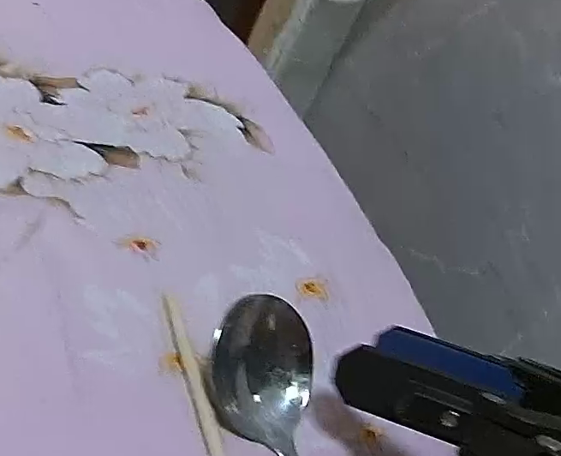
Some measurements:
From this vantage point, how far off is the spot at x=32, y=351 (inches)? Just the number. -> 5.7
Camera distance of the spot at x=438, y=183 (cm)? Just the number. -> 77.9
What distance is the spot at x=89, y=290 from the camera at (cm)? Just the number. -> 17.0
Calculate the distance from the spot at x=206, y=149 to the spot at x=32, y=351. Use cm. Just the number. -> 15.3
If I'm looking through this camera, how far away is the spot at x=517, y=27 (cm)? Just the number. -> 65.2
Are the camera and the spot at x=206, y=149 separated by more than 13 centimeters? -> Yes.
